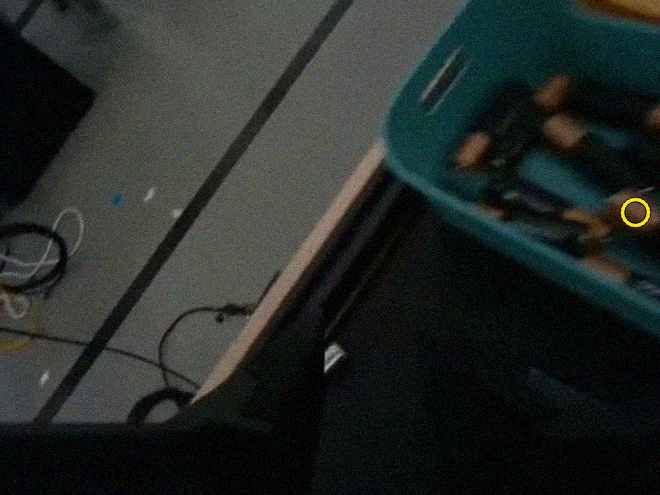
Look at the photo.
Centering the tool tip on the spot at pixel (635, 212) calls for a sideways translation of 10.6 centimetres right.
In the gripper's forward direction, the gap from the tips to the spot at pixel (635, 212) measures 6.5 centimetres.
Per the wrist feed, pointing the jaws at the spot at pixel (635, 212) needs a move up.
